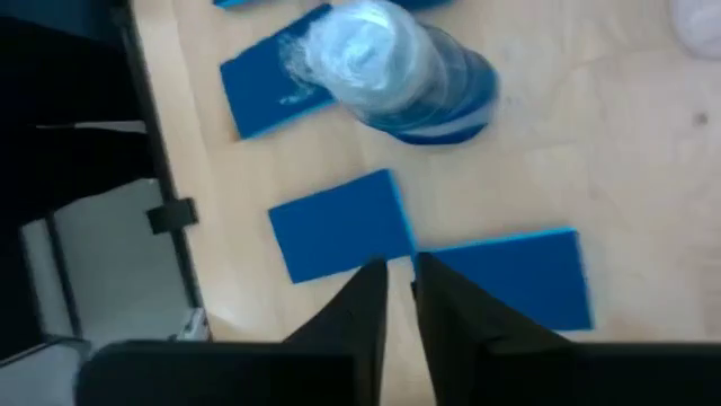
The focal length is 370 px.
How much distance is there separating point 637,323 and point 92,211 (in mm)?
1745

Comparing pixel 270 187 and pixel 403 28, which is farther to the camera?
pixel 270 187

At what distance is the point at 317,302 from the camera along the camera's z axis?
297mm

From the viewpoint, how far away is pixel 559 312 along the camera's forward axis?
0.23 meters

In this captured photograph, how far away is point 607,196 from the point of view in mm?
216

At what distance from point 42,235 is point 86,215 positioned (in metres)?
0.26

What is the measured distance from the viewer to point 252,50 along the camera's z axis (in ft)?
0.88

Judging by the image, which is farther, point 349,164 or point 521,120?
point 349,164

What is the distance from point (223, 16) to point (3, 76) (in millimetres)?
478

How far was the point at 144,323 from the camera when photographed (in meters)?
1.45

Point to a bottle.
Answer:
(388, 69)

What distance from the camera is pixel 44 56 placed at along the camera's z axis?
580 millimetres

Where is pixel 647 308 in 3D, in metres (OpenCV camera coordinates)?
(0.172, 0.063, 0.218)

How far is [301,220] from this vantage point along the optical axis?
0.28 m

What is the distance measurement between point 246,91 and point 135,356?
270 millimetres

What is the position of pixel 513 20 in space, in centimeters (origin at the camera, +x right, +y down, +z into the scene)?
(9.2, -11.2, 22.1)

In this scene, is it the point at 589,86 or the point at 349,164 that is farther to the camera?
the point at 349,164

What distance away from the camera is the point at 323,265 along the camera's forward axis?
0.28 m
